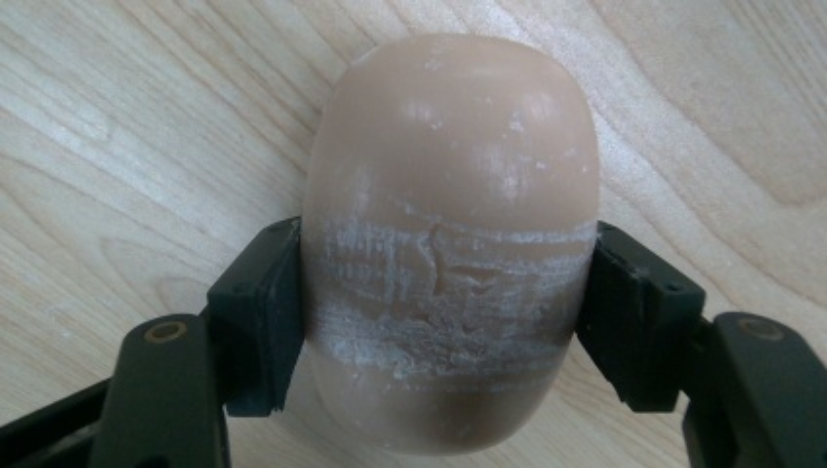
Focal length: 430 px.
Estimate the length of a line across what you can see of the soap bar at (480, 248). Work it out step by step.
True size ≈ 5.1 cm
Edge pixels: (302, 228), (587, 260)
Apparent size = √((587 − 302)² + (260 − 228)²) = 287 px
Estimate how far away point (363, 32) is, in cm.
8.7
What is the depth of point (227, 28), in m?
0.086
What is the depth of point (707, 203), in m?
0.099
